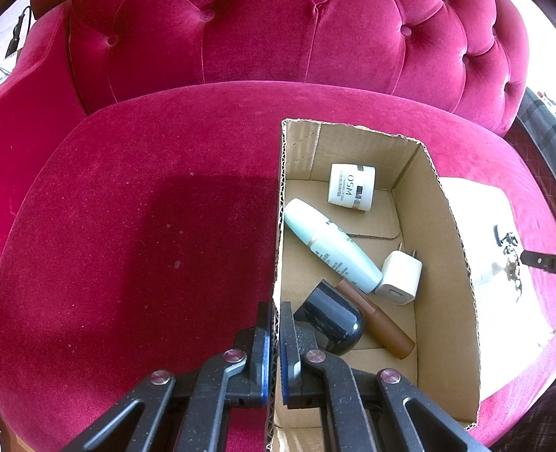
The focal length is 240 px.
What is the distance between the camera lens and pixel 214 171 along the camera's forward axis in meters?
0.255

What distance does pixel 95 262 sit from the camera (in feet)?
0.623

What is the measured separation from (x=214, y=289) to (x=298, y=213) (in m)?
0.094

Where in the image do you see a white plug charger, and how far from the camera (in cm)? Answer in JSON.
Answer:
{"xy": [399, 278], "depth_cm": 16.5}

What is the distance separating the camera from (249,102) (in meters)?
0.338

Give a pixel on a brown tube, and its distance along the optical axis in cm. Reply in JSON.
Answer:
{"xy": [377, 321], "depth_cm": 15.9}

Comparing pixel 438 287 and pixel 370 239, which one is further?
pixel 370 239

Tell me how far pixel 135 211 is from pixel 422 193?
28.8 cm

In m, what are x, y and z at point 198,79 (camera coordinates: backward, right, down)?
(-0.370, -0.148, -0.281)

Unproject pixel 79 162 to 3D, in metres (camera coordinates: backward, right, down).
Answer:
(-0.269, -0.313, -0.109)

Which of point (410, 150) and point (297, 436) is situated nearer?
point (297, 436)

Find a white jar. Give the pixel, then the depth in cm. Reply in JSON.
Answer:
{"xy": [352, 187], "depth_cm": 20.6}

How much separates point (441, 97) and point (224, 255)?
585 mm

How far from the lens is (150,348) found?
155 mm

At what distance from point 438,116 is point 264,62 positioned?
1.240 ft

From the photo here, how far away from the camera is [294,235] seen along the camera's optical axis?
0.212 metres

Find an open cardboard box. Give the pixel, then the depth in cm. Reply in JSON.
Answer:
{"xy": [443, 251], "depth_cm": 15.2}

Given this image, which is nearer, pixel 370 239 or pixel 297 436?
pixel 297 436

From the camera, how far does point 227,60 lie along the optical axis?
0.343 m

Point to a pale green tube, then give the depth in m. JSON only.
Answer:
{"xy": [331, 245], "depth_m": 0.181}

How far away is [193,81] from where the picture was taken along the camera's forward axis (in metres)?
0.374

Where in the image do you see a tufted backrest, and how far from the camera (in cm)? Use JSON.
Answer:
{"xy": [276, 38], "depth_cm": 31.5}

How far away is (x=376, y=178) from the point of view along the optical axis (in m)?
0.227
